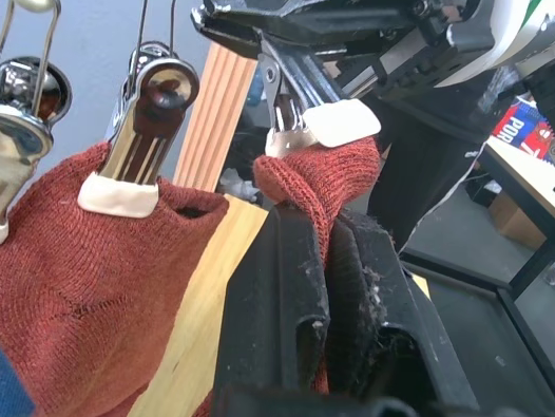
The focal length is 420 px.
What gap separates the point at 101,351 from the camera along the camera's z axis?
0.16 metres

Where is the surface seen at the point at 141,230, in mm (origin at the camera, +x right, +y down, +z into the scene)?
(-48, 8, 149)

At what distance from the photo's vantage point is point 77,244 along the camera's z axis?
0.14m

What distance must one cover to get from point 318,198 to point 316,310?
29 mm

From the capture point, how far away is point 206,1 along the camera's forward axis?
111mm

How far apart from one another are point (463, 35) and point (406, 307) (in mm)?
103

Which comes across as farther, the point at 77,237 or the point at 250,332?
the point at 77,237

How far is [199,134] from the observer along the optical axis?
579 mm

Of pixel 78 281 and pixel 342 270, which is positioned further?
pixel 78 281

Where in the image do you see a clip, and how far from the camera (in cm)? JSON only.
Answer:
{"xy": [306, 118], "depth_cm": 9.8}

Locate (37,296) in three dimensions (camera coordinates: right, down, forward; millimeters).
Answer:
(-81, 30, 141)

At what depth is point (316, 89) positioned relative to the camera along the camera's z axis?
0.10 meters

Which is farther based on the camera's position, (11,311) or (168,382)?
(168,382)

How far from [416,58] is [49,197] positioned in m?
0.13

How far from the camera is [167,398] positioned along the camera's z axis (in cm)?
40.3

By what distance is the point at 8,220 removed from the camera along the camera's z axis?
0.14 meters

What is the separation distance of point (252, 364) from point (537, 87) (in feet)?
0.83

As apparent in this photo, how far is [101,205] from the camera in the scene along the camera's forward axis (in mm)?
139
